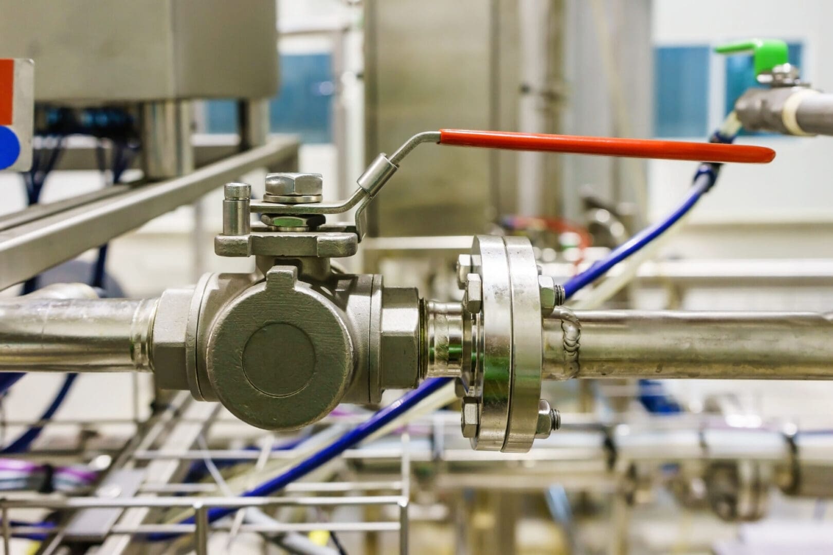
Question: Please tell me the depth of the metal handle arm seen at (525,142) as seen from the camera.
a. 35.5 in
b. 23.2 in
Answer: b.

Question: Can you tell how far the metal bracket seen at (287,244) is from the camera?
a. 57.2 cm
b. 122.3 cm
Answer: a.

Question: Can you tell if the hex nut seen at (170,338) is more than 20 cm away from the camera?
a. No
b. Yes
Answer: b.

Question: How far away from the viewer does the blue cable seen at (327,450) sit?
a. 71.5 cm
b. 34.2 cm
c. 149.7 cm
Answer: a.

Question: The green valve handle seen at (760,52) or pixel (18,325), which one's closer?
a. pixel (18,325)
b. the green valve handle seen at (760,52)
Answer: a.

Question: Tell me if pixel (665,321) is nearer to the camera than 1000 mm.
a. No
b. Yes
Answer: b.

